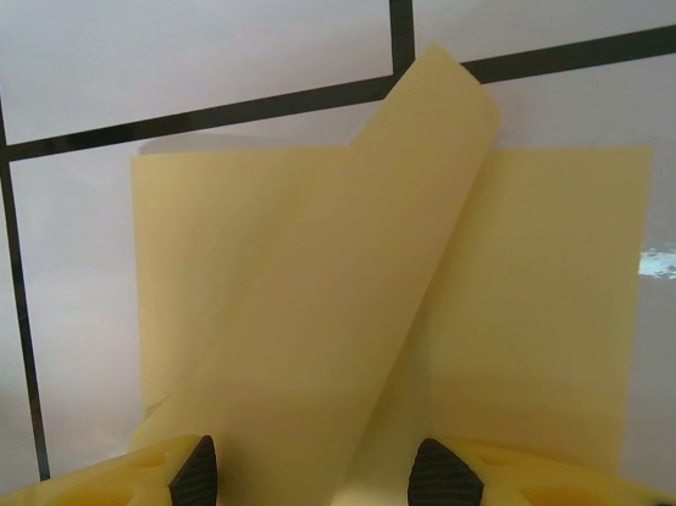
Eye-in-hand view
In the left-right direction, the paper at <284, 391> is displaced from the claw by 0.8 cm to the left.
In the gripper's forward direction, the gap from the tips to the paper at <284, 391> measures 1.0 cm.
